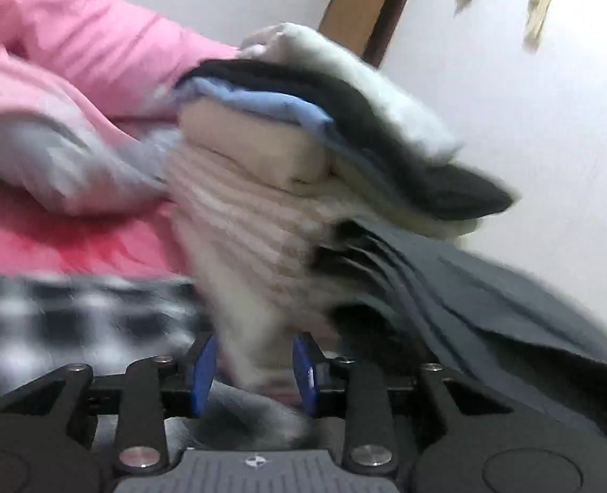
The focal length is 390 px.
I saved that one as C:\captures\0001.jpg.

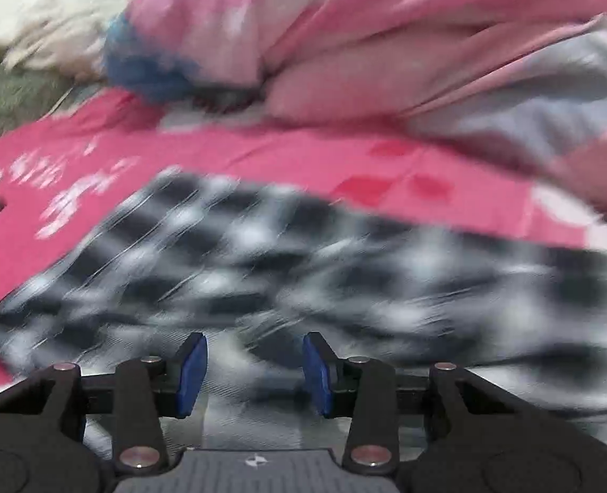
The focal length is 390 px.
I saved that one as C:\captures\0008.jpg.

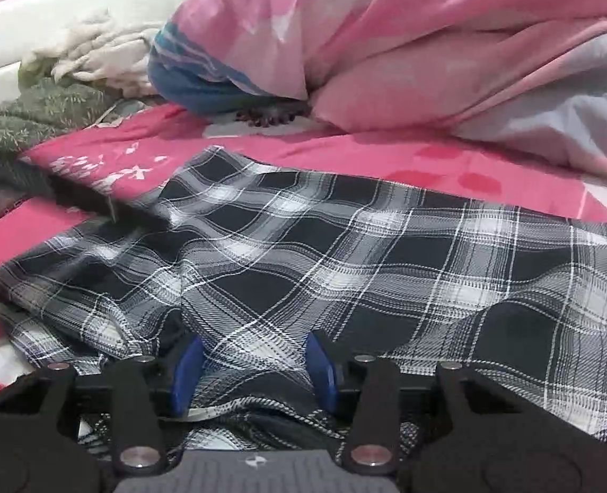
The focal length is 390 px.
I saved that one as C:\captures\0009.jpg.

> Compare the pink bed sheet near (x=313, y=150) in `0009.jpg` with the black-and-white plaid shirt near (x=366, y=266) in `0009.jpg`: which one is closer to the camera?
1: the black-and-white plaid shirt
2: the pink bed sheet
1
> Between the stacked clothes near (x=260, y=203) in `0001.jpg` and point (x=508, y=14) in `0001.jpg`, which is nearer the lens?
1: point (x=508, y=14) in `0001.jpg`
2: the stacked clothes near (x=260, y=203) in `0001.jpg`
2
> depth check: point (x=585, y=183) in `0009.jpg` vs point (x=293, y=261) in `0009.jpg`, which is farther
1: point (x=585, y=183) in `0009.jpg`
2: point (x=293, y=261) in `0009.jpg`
1
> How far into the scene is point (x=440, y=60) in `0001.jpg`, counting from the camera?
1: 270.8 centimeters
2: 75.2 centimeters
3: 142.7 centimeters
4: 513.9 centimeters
3
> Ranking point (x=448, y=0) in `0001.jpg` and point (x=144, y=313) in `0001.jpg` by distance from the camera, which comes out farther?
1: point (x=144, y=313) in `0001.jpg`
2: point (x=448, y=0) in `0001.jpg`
2
